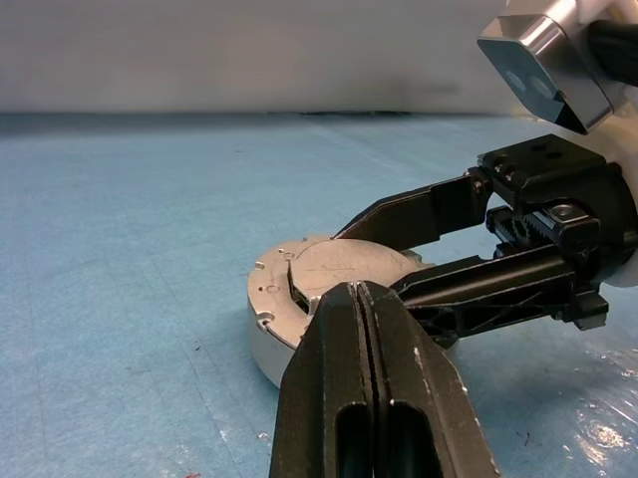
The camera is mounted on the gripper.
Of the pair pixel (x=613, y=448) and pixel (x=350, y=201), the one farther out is pixel (x=350, y=201).
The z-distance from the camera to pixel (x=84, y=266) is 21 centimetres.
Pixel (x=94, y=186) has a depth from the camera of 30 centimetres.
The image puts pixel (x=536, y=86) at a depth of 12 centimetres.
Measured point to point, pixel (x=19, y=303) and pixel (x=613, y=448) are 27 centimetres apart.
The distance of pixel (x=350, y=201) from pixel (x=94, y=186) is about 21 centimetres.
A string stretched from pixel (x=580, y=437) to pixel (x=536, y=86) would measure 14 centimetres.
